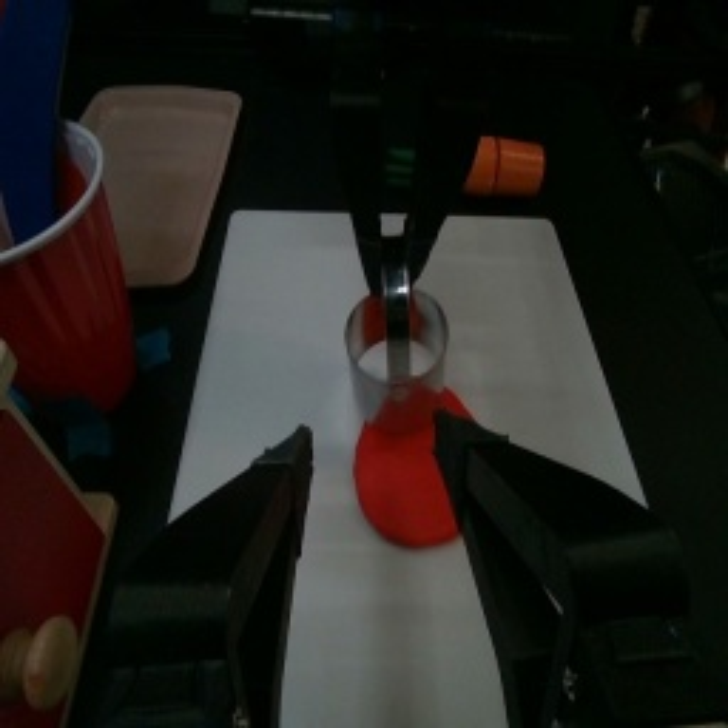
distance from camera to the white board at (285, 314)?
Approximately 31.4 cm
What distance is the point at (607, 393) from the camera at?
Approximately 28.9 cm
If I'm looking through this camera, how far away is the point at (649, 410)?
Approximately 28.4 cm
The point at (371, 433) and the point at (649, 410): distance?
Approximately 18.3 cm
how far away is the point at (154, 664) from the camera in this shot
Approximately 6.9 cm
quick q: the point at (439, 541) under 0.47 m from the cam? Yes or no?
Yes
